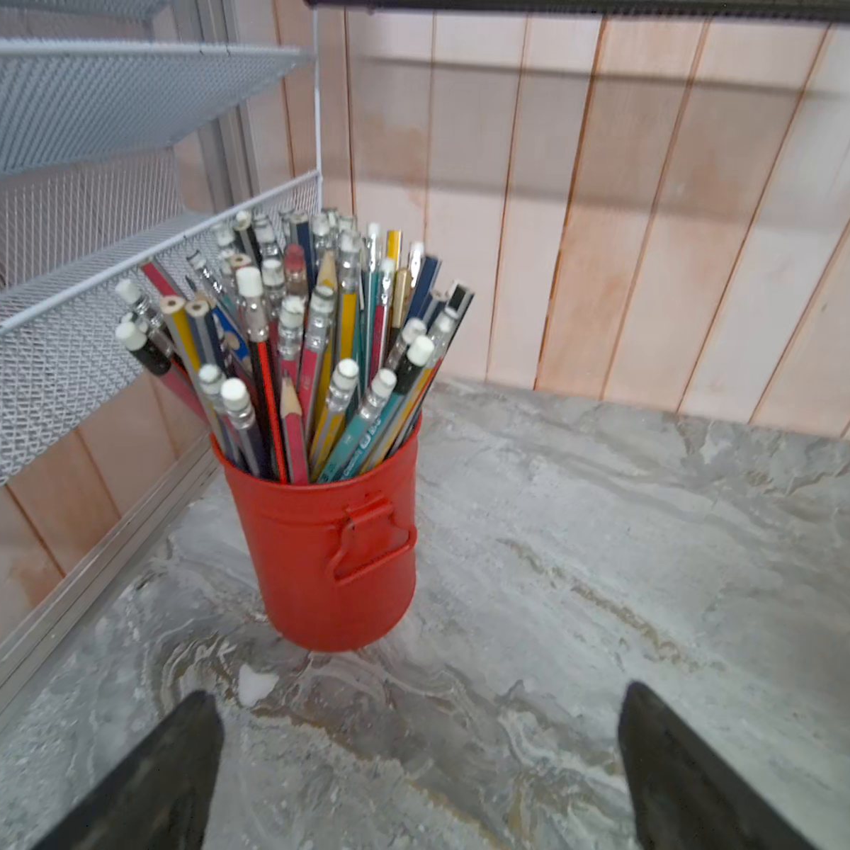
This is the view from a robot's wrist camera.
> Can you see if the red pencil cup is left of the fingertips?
yes
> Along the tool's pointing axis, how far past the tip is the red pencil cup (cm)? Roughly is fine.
approx. 10 cm
